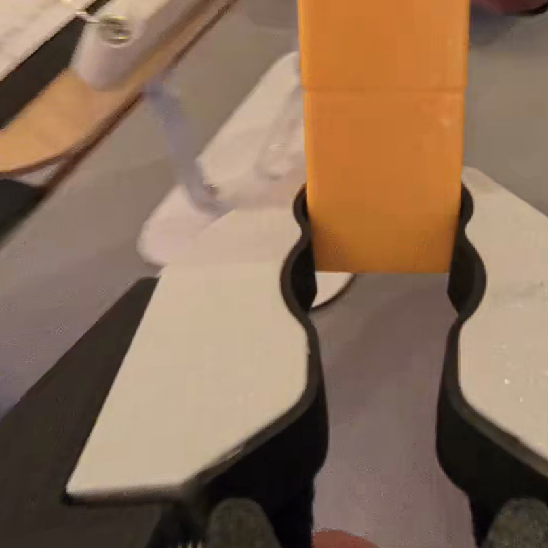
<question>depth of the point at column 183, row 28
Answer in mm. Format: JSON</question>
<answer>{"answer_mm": 231}</answer>
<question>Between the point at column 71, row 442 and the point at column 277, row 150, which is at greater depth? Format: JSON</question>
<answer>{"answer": "point at column 277, row 150"}</answer>
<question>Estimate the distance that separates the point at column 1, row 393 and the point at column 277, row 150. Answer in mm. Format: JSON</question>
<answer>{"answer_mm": 231}</answer>
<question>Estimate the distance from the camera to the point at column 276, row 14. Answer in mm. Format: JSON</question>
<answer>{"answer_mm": 521}</answer>
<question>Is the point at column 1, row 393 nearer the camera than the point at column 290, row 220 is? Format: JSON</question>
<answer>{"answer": false}</answer>
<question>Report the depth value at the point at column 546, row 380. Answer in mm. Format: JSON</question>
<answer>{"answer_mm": 70}</answer>
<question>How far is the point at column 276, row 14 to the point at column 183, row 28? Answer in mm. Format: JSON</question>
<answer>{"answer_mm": 330}</answer>
